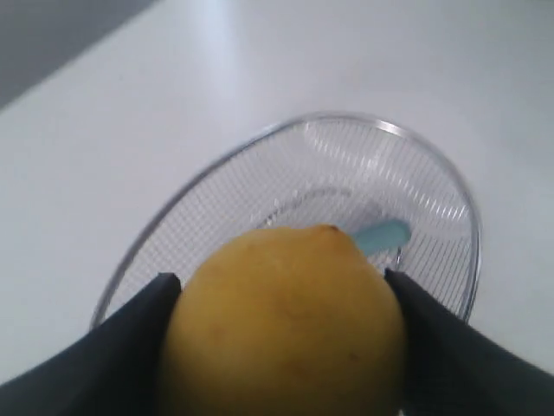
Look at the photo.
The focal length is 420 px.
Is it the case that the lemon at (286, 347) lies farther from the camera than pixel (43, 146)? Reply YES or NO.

NO

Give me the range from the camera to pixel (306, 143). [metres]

approx. 0.346m

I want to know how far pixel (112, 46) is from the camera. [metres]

approx. 0.498m

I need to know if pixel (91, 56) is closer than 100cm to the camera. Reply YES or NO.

YES

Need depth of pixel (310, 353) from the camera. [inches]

approx. 3.2in

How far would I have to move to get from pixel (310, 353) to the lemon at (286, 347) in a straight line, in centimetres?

approx. 0.5cm

